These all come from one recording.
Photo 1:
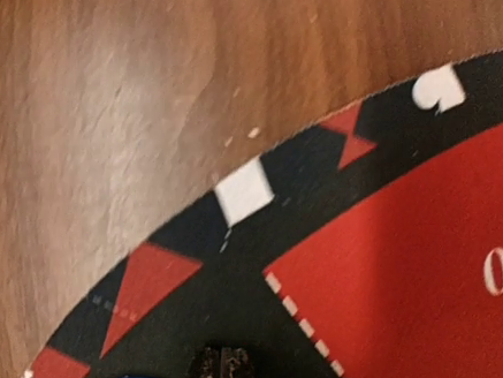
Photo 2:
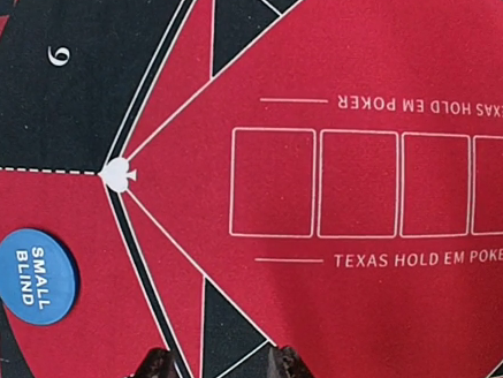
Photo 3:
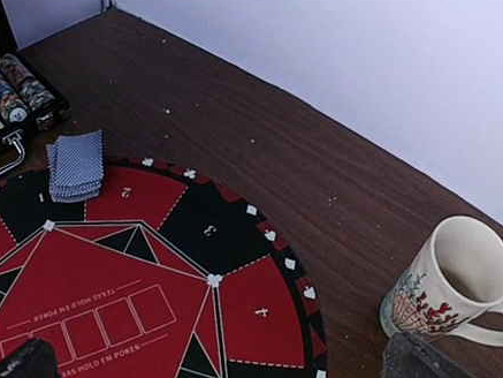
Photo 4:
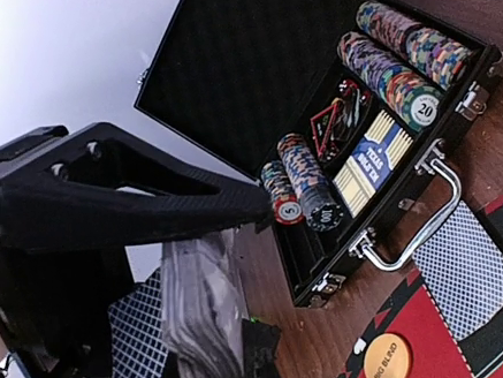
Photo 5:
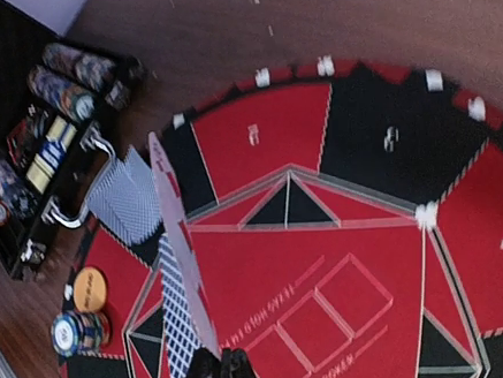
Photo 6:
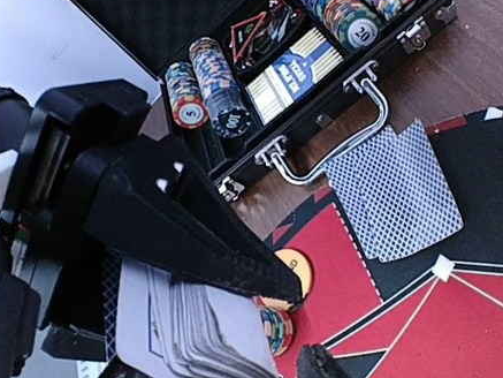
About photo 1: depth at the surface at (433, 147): 94 millimeters
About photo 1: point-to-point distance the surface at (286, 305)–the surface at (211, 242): 25 millimeters
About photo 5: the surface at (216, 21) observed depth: 402 millimeters
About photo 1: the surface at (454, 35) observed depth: 95 millimeters
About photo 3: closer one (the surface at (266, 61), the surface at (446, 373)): The surface at (446, 373)
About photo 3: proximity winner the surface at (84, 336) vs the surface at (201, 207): The surface at (84, 336)
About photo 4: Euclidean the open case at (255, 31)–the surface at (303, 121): 127 millimeters
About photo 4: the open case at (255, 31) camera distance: 462 millimeters
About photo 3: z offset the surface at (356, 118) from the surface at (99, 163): 143 millimeters
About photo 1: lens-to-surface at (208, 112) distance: 98 millimeters
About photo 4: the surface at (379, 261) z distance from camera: 319 millimeters
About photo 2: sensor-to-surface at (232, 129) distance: 165 millimeters
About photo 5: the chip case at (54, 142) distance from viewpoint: 431 millimeters
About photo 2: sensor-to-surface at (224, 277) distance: 166 millimeters
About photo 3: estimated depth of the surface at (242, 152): 540 millimeters
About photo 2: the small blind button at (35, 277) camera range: 165 millimeters
